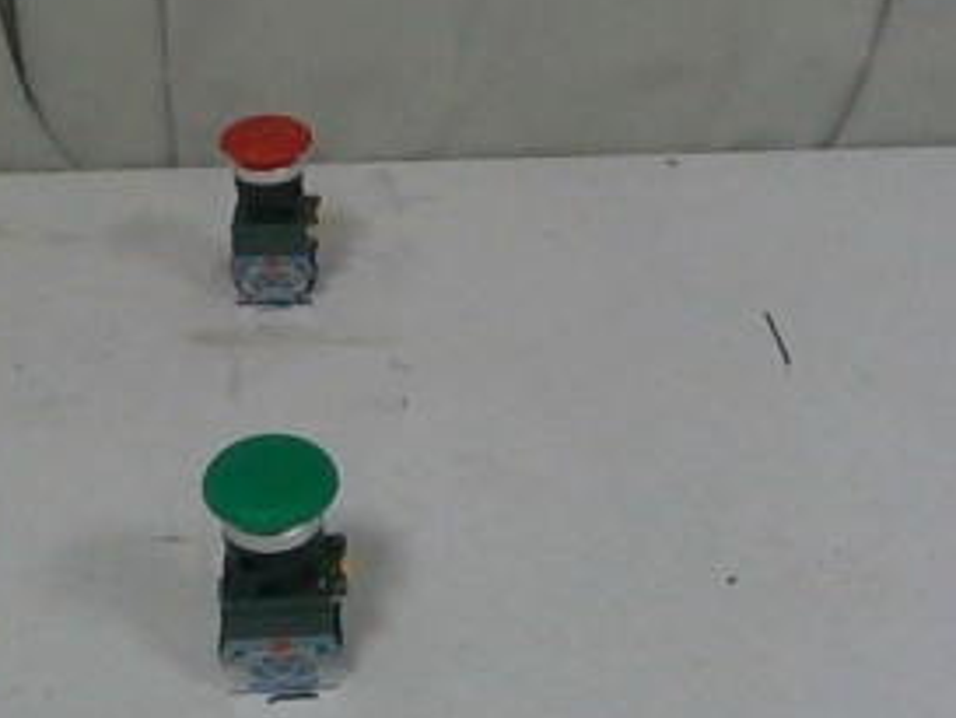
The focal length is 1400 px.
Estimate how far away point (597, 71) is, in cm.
68.5
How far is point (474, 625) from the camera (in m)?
0.450
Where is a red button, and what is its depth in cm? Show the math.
Position in the image: (271, 138)
Edges: (222, 143), (309, 143)
Span in the image = 309 - 222 = 87 px
Real span ≈ 3.6 cm
Depth = focal length × real span / span in the image = 1400 × 3.6 / 87 = 57.9 cm
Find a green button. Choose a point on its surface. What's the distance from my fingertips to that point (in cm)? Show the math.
Where the fingertips would meet: pixel (458, 554), depth ≈ 10.0 cm
Green button: pixel (271, 485), depth ≈ 39.7 cm
Ahead = object depth - fingertip depth = 39.7 - 10.0 = 29.7 cm
Right of the fingertips ≈ -3.0 cm
Down from the fingertips ≈ 4.7 cm
Total distance = √(ahead² + right² + down²) = √(29.7² + (-3.0)² + 4.7²) = 30.2 cm
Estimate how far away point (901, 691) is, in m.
0.422
